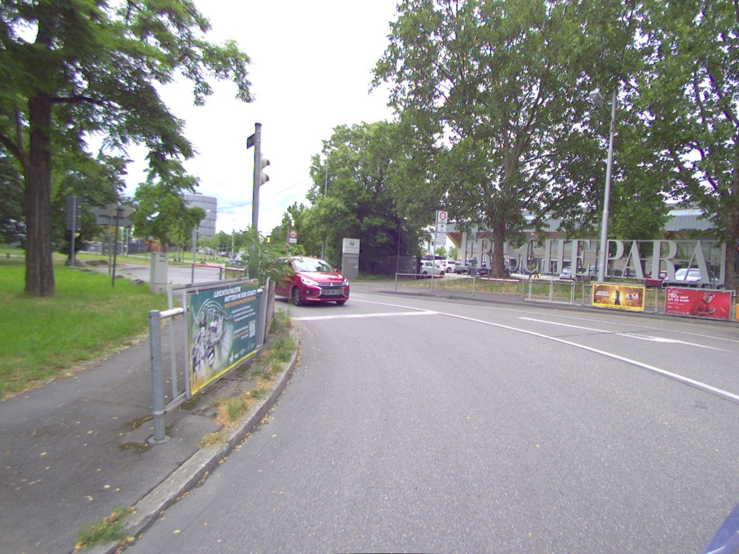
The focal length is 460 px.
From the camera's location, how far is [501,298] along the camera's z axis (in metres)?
20.2

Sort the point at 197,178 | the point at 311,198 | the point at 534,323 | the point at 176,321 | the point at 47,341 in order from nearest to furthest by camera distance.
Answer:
1. the point at 176,321
2. the point at 47,341
3. the point at 534,323
4. the point at 311,198
5. the point at 197,178

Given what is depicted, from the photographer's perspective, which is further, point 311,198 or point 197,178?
point 197,178

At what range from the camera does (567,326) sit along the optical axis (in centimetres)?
1024

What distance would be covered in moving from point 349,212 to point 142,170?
1387 inches

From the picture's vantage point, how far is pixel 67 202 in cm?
2368

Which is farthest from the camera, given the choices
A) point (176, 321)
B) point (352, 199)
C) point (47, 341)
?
point (352, 199)

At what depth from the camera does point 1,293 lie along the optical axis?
10219mm

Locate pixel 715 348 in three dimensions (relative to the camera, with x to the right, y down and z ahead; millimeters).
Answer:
(6140, 1228, 7900)

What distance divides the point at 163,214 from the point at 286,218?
18.9 meters

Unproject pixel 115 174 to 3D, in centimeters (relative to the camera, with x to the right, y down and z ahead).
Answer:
(-2288, -889, 4234)

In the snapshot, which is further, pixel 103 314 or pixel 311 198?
pixel 311 198

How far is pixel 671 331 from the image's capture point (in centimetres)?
1003

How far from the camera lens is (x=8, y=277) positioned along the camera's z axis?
536 inches

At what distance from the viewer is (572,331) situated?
9.52m

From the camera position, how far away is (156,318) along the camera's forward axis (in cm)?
356

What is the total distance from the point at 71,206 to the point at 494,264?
23.7m

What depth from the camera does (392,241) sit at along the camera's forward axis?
131 feet

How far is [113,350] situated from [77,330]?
32.9 inches

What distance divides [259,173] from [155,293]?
6.31 m

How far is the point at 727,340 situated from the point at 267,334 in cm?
890

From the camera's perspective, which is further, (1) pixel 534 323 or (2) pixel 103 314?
(1) pixel 534 323

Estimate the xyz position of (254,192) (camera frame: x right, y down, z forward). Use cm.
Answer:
(-195, -140, 790)
